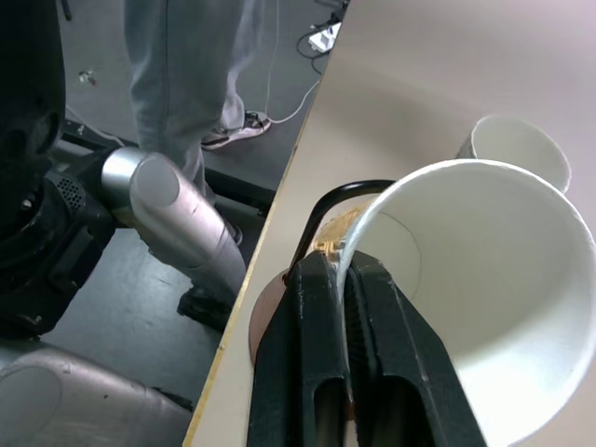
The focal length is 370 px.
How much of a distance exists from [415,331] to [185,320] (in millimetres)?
1038

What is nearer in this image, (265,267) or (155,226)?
(265,267)

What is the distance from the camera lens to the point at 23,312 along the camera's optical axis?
0.947 ft

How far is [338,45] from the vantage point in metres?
0.399

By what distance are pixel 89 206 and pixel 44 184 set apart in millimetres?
52

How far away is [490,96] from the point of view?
40.5 cm

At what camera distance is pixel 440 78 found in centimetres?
40.4

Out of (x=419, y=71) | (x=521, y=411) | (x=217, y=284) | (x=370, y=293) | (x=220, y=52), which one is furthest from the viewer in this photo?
(x=220, y=52)

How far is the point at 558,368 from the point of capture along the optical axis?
0.093m

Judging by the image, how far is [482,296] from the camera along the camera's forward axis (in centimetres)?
12.2

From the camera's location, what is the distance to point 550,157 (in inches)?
10.19

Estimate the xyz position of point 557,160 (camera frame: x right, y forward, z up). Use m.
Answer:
(0.185, 0.255, 0.044)

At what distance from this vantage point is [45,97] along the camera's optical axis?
0.202m

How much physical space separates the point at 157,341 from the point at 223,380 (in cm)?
83.7

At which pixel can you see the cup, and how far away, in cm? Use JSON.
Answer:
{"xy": [483, 317], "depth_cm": 11.9}

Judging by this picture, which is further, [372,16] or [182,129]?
[182,129]

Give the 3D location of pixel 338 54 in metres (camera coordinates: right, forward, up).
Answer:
(0.048, 0.391, 0.181)

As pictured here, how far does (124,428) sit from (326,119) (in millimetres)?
381
